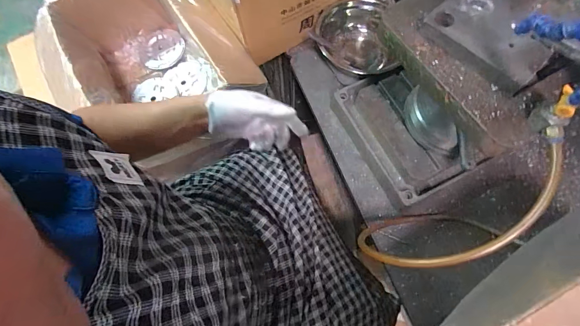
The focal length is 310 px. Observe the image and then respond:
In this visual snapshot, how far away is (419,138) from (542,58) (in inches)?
10.30

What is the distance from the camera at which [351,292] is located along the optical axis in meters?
0.61

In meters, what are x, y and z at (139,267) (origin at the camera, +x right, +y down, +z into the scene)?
(-0.124, 0.086, 0.254)

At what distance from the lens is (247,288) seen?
37.8 centimetres

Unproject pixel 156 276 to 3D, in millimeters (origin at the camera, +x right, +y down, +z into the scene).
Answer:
(-108, 92, 251)

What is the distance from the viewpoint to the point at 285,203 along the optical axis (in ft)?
2.13

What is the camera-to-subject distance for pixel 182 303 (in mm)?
268

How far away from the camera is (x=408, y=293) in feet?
2.02

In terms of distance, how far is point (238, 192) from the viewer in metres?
0.61

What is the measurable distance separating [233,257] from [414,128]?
1.502 ft

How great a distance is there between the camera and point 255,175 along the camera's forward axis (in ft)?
2.23

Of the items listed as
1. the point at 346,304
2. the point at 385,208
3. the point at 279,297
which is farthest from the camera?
the point at 385,208

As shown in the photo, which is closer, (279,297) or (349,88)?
(279,297)

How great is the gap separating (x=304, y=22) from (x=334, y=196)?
1.825 ft

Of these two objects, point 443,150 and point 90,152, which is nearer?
point 90,152

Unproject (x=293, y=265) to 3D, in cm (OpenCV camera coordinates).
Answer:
(0.7, 19.1, 57.9)

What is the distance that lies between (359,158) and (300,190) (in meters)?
0.16

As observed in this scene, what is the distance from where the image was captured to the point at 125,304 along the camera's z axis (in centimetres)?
21.4

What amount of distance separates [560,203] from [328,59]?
602 millimetres

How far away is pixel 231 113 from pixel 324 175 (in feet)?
2.17

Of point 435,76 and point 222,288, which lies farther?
point 435,76

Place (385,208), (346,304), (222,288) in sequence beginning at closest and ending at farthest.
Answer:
(222,288)
(346,304)
(385,208)

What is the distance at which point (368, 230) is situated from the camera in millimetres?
566
